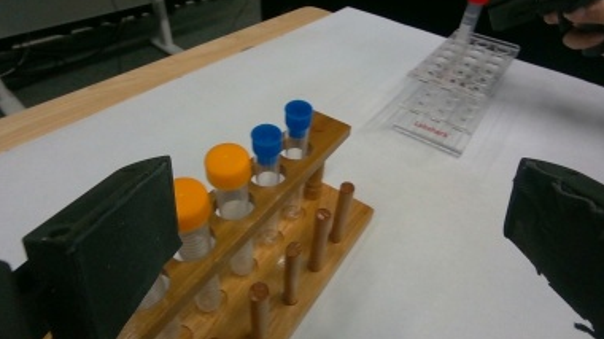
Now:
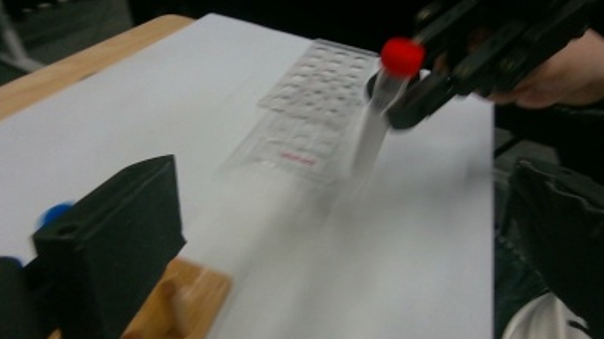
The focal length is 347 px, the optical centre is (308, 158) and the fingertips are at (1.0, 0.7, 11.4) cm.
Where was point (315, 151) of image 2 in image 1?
[450, 124]
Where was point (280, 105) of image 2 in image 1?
[426, 77]
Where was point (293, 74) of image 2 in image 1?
[437, 55]
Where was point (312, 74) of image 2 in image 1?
[454, 58]
